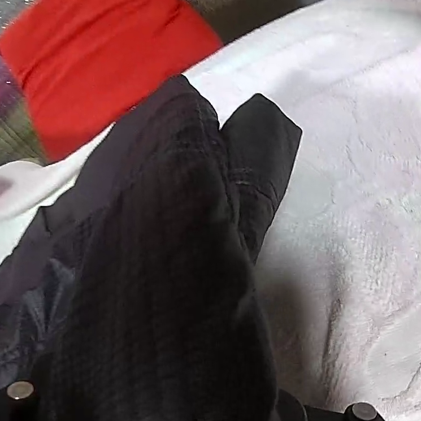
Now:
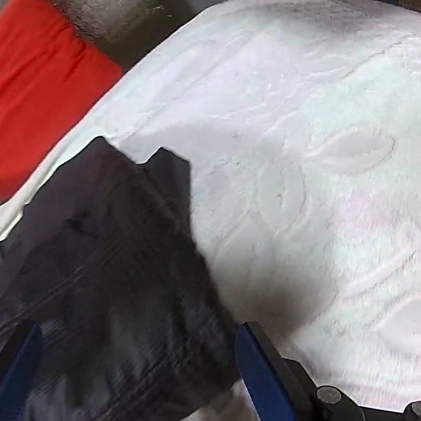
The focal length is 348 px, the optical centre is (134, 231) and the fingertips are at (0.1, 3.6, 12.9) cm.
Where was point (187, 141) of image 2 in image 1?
[333, 156]
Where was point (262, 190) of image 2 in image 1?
out of view
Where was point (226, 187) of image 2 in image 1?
[396, 241]
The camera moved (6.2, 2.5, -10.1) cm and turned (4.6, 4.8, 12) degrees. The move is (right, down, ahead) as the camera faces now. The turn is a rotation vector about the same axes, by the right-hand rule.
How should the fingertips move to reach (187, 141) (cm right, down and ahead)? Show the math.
In image 1: (333, 156)
Lens distortion: too large to triangulate
Depth ≈ 33.8 cm
Right of the camera ≈ 5.3 cm
Down from the camera ≈ -9.1 cm
Offset = (right, down, depth) - fingertips = (5.3, -9.1, 33.8) - (0.1, 3.6, 12.9) = (5.2, -12.7, 20.9) cm
Between the fingers? no
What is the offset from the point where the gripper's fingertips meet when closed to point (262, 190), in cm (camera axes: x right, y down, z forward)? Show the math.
In image 1: out of view, so can't triangulate
Depth ≈ 24.4 cm
Right of the camera ≈ 9.5 cm
Down from the camera ≈ -3.0 cm
Offset = (right, down, depth) - fingertips = (9.5, -3.0, 24.4) - (0.1, 3.6, 12.9) = (9.4, -6.6, 11.5) cm
Between the fingers? no
